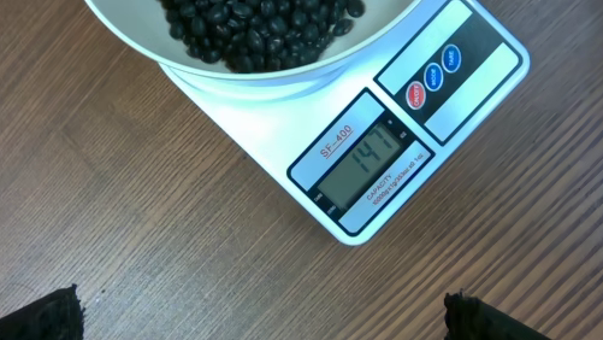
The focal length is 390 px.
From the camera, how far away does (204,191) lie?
0.247 m

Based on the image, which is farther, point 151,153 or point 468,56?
point 151,153

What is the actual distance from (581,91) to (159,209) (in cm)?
27.0

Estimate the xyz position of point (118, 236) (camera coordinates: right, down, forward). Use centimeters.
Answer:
(-12.0, 4.4, 24.7)

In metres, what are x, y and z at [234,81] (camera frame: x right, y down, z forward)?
(-0.027, -0.035, 0.152)

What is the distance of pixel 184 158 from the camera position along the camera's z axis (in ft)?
0.816

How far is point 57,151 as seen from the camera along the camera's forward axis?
9.90 inches

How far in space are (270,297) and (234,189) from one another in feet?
0.232

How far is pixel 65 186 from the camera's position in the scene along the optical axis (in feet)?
0.819

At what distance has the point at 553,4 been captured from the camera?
0.249 m

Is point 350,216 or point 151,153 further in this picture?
point 151,153

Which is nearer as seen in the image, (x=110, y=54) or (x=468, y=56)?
(x=468, y=56)

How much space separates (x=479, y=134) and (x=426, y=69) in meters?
0.055

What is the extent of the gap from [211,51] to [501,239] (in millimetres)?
200

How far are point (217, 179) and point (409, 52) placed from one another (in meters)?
0.137

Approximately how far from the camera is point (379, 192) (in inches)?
8.94

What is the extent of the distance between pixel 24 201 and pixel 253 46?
19.0cm

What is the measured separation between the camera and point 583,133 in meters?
0.244

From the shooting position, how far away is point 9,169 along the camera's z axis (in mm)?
252

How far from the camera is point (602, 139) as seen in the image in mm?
244

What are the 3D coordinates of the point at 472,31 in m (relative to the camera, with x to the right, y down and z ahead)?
(0.096, -0.078, 0.228)
